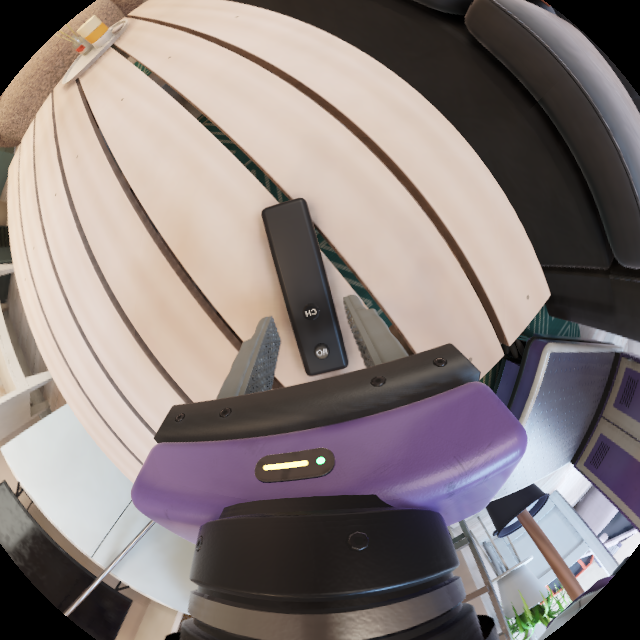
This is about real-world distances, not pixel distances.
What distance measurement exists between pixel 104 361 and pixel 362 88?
477mm

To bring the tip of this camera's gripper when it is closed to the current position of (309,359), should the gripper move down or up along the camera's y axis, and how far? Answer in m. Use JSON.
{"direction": "down", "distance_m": 0.035}

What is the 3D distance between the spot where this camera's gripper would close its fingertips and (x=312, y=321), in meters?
0.02

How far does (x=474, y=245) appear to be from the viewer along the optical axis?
0.20 metres

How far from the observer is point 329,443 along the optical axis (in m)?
0.05

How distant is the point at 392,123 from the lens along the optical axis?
0.584 ft

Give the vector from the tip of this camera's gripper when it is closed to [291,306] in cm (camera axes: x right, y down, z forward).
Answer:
(-1.7, -1.1, 1.3)

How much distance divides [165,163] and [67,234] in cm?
22.2

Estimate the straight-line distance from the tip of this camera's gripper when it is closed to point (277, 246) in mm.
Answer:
68

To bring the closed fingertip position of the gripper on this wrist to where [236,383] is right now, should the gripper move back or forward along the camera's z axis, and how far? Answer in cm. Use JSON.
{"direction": "back", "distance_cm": 8.2}

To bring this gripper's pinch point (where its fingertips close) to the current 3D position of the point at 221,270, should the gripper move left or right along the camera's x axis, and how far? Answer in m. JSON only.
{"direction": "left", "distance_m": 0.087}

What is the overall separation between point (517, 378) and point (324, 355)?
1.741 feet

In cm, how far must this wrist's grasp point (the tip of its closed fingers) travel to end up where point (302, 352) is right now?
3.7

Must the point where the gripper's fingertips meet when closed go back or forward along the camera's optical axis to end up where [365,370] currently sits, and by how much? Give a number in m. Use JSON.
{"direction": "back", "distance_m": 0.112}

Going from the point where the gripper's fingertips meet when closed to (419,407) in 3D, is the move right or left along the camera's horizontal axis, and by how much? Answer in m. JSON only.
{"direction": "right", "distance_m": 0.032}

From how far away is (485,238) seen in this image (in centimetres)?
20.0

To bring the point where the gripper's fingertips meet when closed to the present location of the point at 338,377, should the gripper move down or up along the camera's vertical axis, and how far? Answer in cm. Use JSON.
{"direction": "down", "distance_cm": 1.9}

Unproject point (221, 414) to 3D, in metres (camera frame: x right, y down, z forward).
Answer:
(-0.032, 0.031, 0.069)

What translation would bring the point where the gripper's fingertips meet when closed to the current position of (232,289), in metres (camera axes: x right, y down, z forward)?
(-0.076, -0.029, 0.027)

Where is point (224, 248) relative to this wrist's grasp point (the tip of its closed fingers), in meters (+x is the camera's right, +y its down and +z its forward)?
(-0.084, -0.068, 0.019)
